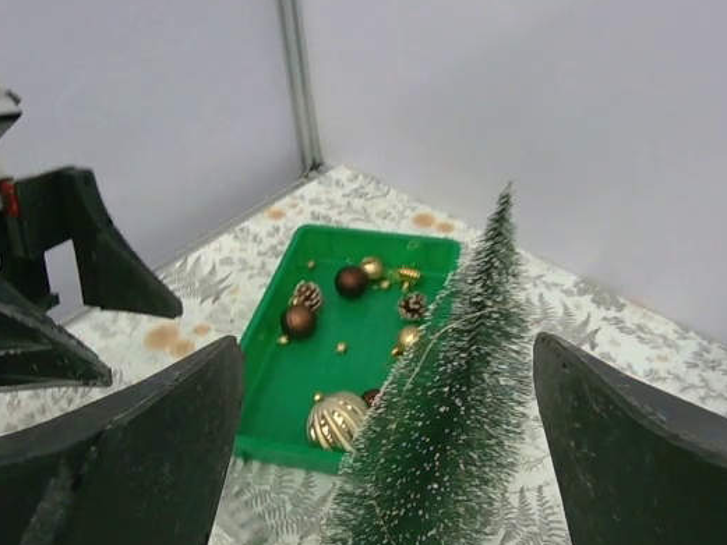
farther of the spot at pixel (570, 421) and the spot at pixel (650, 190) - The spot at pixel (650, 190)
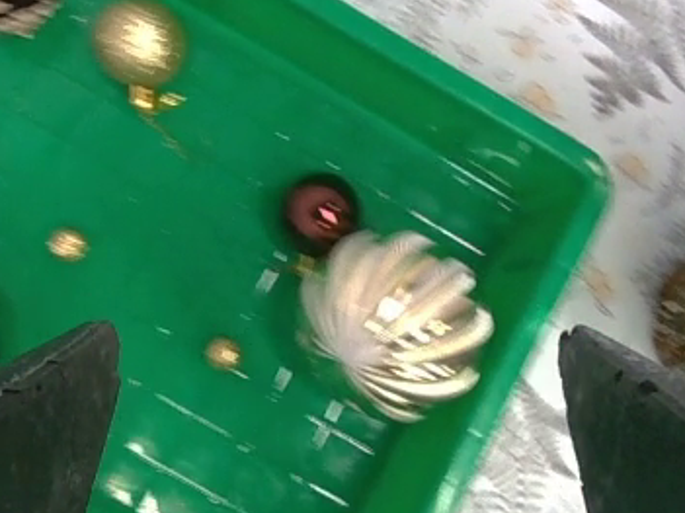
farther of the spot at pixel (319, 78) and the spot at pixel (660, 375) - The spot at pixel (319, 78)
